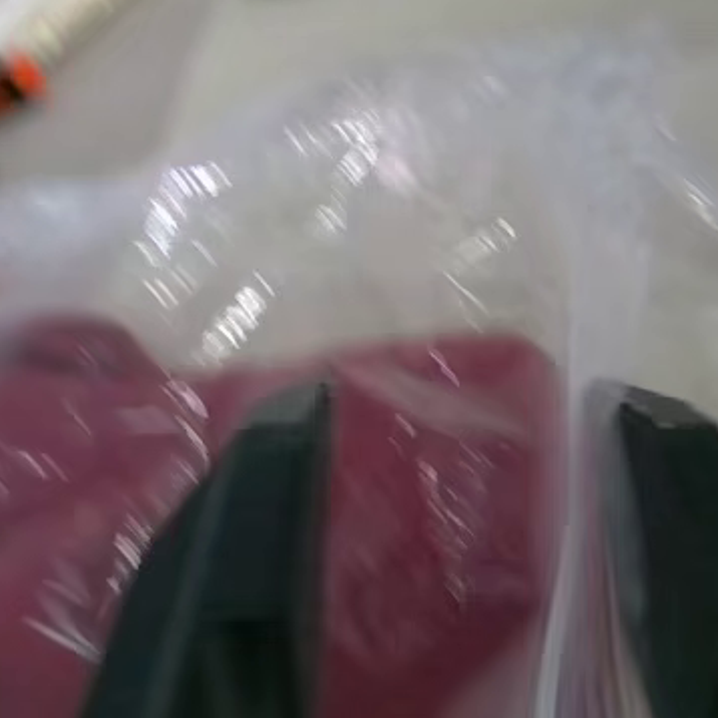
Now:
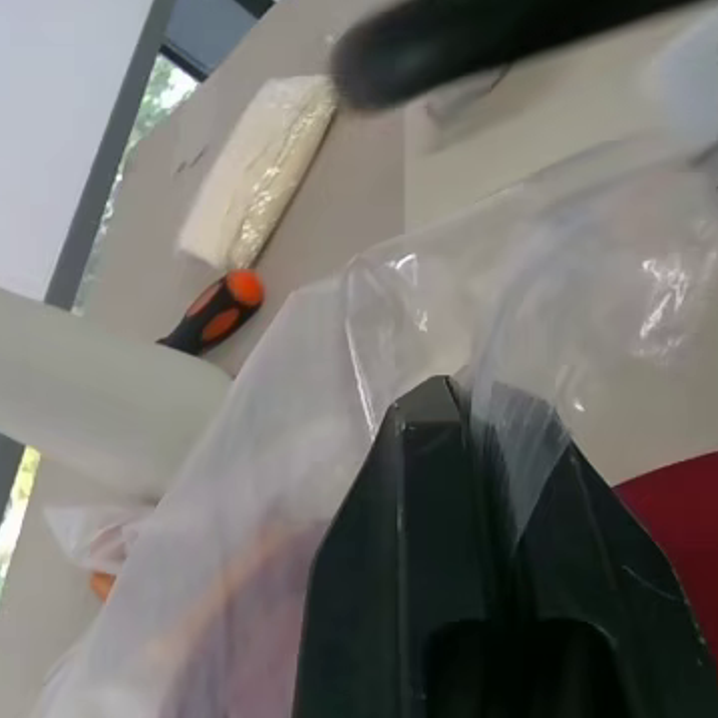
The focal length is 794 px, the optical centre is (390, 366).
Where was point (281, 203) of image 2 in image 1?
[91, 19]
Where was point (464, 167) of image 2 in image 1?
[267, 21]
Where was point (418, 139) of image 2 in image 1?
out of view
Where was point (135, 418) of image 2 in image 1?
out of view
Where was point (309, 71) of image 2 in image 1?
out of view
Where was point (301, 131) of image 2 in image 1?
out of view
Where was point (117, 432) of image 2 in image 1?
out of view
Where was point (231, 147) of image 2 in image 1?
out of view
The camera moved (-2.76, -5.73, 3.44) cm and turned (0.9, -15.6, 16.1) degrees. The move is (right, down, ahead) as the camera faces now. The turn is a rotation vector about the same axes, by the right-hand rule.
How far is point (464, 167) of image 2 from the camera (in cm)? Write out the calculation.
In image 1: (267, 21)
Lens distortion: small
Corrected for the turn = (267, 21) rotated by (-0.9, 15.6, -16.1) degrees = (395, 59)
Shift in y = 59 − 167 = -108 px
Pixels from centre = 59 − 366 = -307 px
Depth = (focal length × move down − pixels from centre × move ahead) / shift = (794 × (-5.73) − (-307) × 3.44) / (-108) = (-4549.62 − (-1056.08)) / (-108) = -3493.54 / (-108) = 32.3 cm
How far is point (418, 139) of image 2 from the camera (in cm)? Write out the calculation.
In image 1: out of view, so can't triangulate
Estimated depth ≈ 35.3 cm
